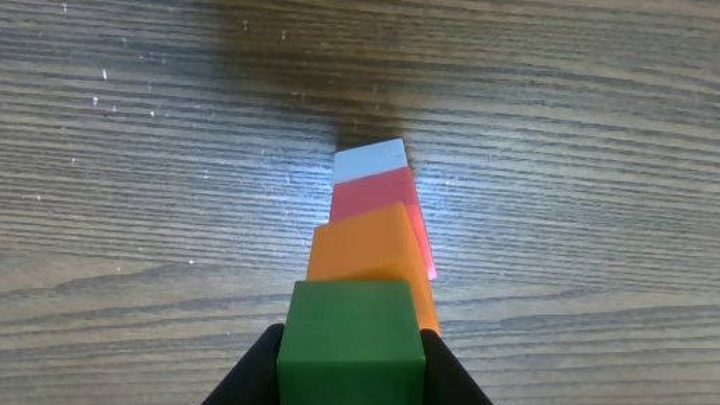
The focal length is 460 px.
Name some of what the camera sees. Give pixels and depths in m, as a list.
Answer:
- green cube [346,326]: 0.086 m
- stacked orange cube [364,252]: 0.108 m

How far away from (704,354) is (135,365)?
27.1 cm

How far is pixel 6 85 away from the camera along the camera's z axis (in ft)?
0.518

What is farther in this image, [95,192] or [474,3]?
[95,192]

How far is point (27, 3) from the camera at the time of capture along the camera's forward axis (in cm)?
14.6

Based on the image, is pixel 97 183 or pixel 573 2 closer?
pixel 573 2

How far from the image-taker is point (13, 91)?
0.159 meters

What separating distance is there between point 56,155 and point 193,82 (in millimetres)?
63

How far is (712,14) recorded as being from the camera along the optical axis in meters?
0.149

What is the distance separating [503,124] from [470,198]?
3.1 cm

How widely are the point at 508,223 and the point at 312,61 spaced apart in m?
0.099

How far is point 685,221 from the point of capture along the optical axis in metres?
0.184

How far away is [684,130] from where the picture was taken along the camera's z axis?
0.547 ft

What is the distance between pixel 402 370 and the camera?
0.258ft

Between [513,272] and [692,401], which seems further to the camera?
[692,401]

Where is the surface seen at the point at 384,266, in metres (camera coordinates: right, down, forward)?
(0.005, 0.014, 0.102)

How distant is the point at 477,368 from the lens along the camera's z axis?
218 millimetres

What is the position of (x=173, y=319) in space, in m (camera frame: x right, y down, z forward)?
(-0.085, 0.053, 0.206)
